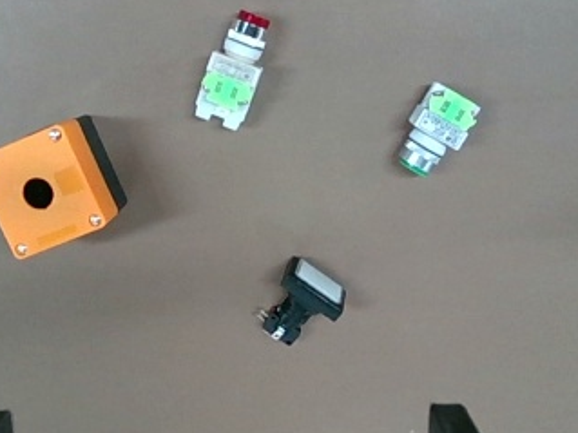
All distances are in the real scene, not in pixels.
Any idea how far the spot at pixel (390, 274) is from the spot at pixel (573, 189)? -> 151 millimeters
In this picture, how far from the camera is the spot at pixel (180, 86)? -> 515 millimeters
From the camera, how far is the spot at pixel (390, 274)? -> 552 millimeters
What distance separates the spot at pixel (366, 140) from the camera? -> 524 millimeters
